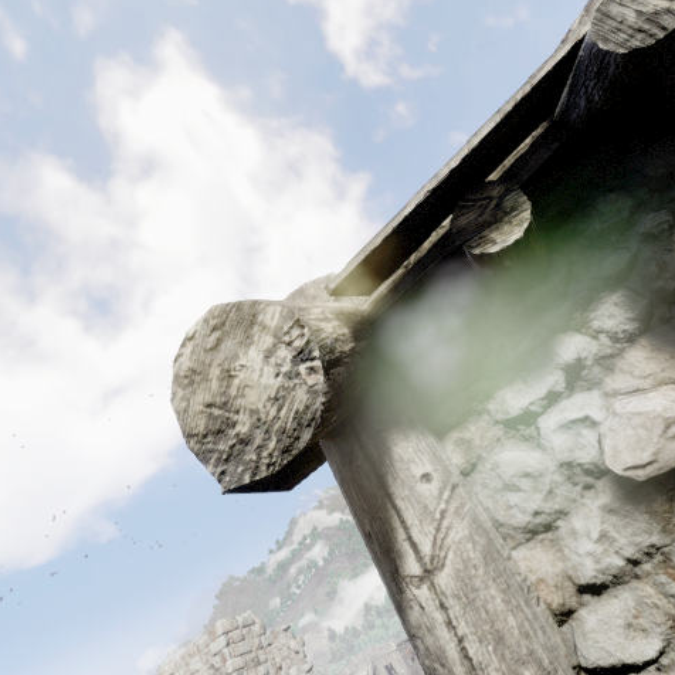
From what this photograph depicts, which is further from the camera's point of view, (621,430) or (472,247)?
(472,247)

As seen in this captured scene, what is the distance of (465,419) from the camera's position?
180 centimetres

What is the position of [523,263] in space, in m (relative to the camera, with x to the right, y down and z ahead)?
(0.71, -0.28, 1.64)

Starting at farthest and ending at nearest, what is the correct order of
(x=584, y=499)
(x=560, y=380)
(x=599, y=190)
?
1. (x=599, y=190)
2. (x=560, y=380)
3. (x=584, y=499)

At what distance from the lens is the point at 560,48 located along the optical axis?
1380 millimetres

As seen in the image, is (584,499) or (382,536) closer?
(584,499)

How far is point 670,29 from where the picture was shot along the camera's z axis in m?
1.12

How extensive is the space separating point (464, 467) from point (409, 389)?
0.41 m

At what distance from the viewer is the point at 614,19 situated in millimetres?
1199

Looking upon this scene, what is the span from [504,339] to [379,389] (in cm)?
57

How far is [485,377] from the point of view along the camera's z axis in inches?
71.0

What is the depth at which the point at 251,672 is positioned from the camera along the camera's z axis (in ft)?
51.7

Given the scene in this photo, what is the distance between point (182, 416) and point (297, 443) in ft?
1.38

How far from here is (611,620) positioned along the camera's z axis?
1335 millimetres

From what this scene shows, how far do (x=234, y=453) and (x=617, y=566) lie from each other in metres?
1.24

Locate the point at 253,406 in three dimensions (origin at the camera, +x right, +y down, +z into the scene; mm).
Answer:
(-252, 208, 1442)

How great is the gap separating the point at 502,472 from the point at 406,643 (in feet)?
157

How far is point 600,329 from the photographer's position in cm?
160

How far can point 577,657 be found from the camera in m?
1.36

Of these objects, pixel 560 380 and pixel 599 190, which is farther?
pixel 599 190

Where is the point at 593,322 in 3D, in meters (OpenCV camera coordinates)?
(0.97, -0.06, 1.62)

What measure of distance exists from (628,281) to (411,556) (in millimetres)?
1274

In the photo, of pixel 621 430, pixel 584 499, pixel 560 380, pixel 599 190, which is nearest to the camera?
pixel 621 430
